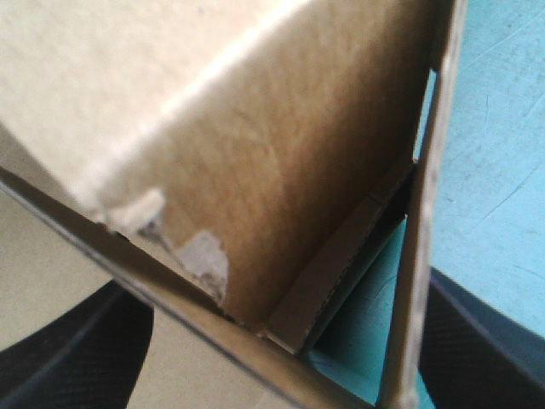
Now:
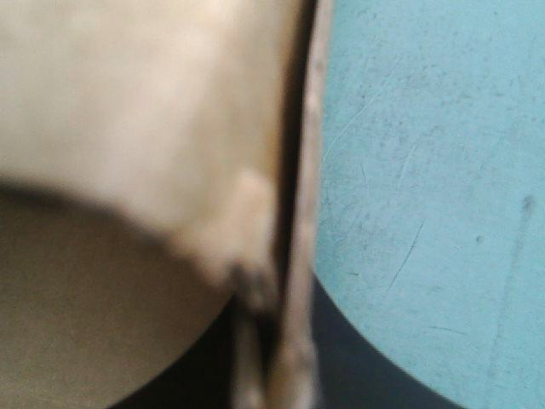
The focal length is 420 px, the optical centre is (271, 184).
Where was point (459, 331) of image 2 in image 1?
[544, 276]
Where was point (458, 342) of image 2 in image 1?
[540, 287]
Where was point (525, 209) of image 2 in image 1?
out of view
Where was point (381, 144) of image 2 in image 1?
[516, 79]
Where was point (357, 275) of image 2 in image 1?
[451, 201]
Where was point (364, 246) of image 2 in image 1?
[467, 176]
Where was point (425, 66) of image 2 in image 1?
out of view
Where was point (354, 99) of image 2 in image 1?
[499, 27]
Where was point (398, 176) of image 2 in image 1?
[525, 115]
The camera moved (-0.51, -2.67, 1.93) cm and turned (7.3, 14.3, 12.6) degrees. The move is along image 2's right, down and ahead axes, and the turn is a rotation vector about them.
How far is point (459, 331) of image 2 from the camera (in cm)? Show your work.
Match in image 1: (544, 276)
Lens distortion: small
With the camera's turn undone = (544, 276) rotated by (-7.3, -14.3, -12.6) degrees = (436, 273)
Shift in y = 273 - 331 = -58 px
Pixels from centre = 273 - 184 = 89 px
Depth = (focal length * move down - pixels from centre * move ahead) / shift = (420 * (-2.67) - 89 * 1.93) / (-58) = (-1121.4 - 171.77) / (-58) = -1293.17 / (-58) = 22.3 cm
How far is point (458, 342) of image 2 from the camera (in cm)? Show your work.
Match in image 1: (540, 287)
Lens distortion: small
With the camera's turn undone = (540, 287) rotated by (-7.3, -14.3, -12.6) degrees = (435, 284)
Shift in y = 284 - 342 = -58 px
Pixels from centre = 284 - 184 = 100 px
Depth = (focal length * move down - pixels from centre * move ahead) / shift = (420 * (-2.67) - 100 * 1.93) / (-58) = (-1121.4 - 193) / (-58) = -1314.4 / (-58) = 22.7 cm
